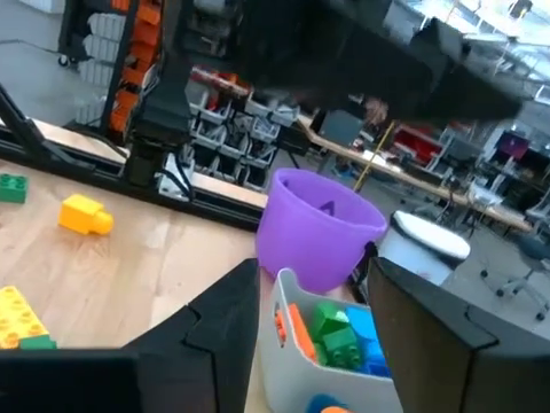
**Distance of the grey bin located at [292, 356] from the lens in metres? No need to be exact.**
0.31

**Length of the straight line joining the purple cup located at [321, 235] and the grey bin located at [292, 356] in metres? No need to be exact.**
0.19

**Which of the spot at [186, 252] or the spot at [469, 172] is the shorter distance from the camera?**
spot at [186, 252]

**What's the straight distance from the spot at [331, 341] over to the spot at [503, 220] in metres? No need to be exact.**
2.65

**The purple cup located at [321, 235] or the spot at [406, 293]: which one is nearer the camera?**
spot at [406, 293]

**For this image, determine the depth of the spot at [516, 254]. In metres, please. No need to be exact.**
3.88

